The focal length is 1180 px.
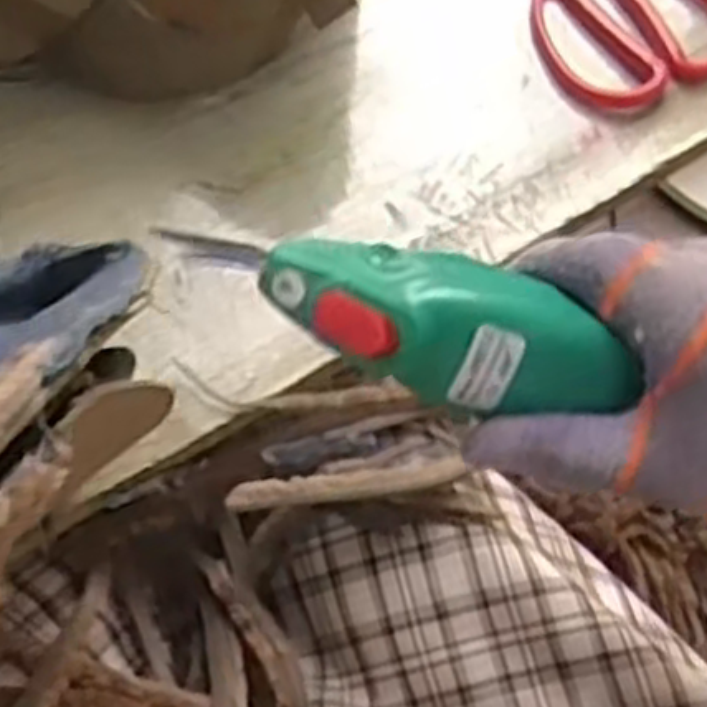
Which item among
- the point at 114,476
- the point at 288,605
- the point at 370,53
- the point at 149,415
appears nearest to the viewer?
the point at 149,415

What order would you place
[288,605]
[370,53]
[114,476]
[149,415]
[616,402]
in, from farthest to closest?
[370,53]
[288,605]
[114,476]
[149,415]
[616,402]

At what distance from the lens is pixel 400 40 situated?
614 millimetres

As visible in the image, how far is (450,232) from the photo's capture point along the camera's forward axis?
0.55m

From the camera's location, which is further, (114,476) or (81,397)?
(114,476)

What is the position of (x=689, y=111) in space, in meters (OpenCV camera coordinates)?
(0.169, -0.122, 0.580)

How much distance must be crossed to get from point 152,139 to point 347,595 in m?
0.23

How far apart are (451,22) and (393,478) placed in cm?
25.9

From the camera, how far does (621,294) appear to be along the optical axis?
343mm

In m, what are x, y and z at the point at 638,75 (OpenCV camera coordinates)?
(0.144, -0.141, 0.585)

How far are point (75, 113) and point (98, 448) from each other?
0.21 metres

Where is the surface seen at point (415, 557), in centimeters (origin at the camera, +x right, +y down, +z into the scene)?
(2.6, 8.5, 50.2)

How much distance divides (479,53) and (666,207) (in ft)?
2.14

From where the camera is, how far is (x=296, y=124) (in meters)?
0.57

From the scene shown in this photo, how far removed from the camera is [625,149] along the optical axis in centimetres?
56.9

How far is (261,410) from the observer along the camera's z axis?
50.4cm

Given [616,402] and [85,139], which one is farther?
[85,139]

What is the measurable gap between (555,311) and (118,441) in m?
0.17

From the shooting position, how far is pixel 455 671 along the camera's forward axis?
1.598ft

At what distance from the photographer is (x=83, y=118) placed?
22.39 inches

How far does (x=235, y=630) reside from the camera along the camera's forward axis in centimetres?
50.2

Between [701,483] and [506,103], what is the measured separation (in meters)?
0.29

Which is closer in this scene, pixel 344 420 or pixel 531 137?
pixel 344 420
